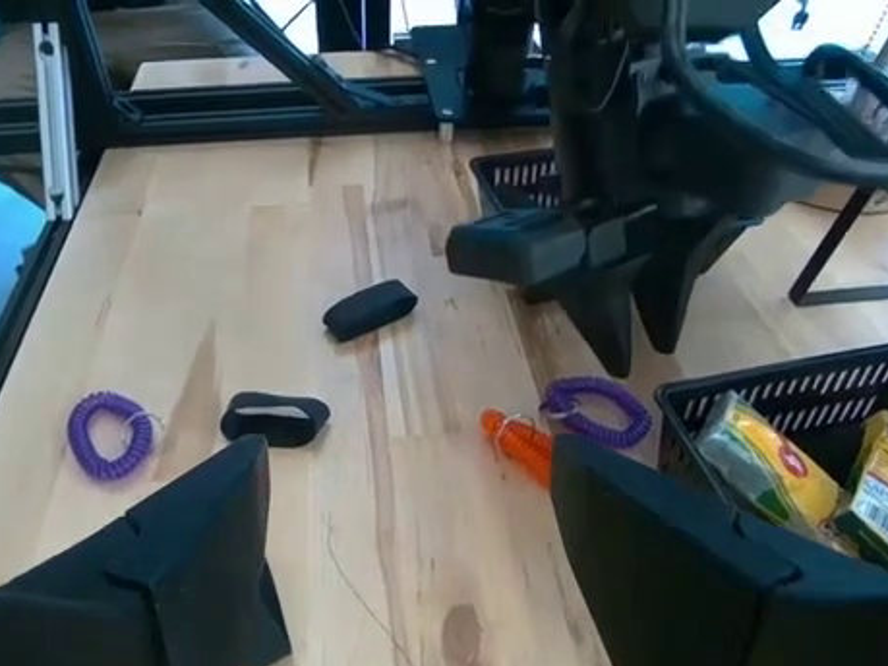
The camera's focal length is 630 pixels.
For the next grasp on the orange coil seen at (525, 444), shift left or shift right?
Right.

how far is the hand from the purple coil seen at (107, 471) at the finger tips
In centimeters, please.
26.2 cm.

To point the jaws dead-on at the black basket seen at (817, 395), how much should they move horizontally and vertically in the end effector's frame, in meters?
Right 0.217 m; down 0.077 m.

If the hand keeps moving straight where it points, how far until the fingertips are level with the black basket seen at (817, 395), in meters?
0.189 m.

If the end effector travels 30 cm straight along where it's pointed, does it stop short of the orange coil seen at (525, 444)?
No.

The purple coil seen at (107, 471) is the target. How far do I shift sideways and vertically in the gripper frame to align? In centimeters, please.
Left 14.3 cm; down 11.8 cm.

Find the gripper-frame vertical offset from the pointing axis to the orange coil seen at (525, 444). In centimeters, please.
Down 10.5 cm.

